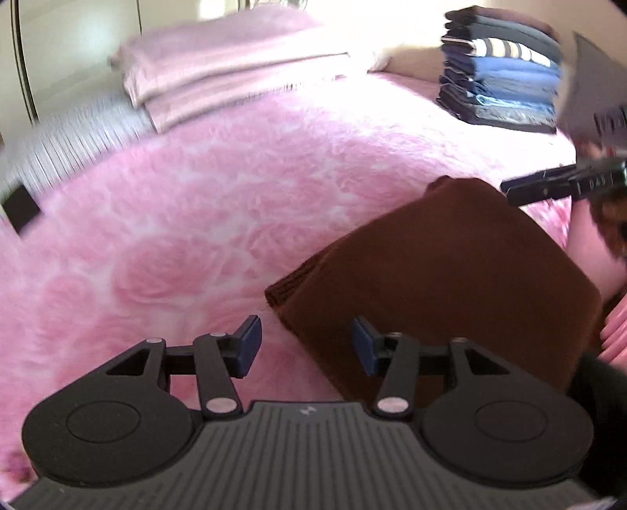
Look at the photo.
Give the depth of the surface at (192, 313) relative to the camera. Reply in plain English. The z-distance from the camera to the surface at (192, 313) is 251 mm.
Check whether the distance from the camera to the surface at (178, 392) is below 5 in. no
